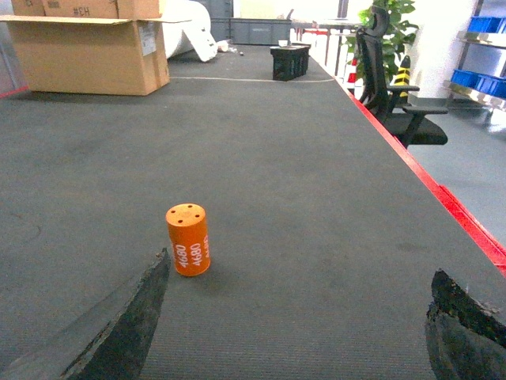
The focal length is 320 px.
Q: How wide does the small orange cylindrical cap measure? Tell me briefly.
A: Somewhere near 4.1 cm.
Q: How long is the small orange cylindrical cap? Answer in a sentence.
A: It comes to about 8.9 cm.
